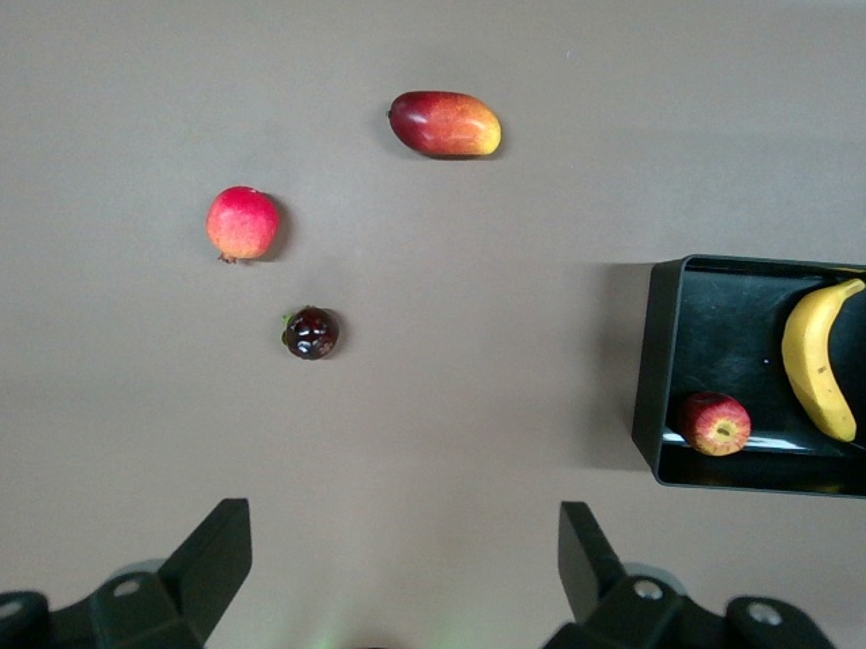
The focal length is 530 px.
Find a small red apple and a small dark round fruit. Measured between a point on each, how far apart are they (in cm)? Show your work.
Small red apple: at (713, 422), depth ≈ 57.2 cm
Small dark round fruit: at (311, 331), depth ≈ 58.8 cm
Difference in the image plane ≈ 45.5 cm
Depth difference = 58.8 - 57.2 = 1.6 cm
Total distance = sqrt(difference in the image plane^2 + depth difference^2) = sqrt(45.5^2 + 1.6^2) = 45.5 cm
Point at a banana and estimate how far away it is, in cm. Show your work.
Pixel: (809, 321)
Opposite edges: (816, 425), (825, 288)
Size in pixels = sqrt((825 - 816)^2 + (425 - 288)^2) = 137 px
Real size ≈ 16.1 cm
Distance = focal length * real size / size in pixels = 530 * 16.1 / 137 = 62.3 cm
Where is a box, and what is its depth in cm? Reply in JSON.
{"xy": [717, 310], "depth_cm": 61.9}
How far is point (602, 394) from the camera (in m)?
0.639
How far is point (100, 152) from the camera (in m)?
0.614
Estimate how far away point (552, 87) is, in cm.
59.0
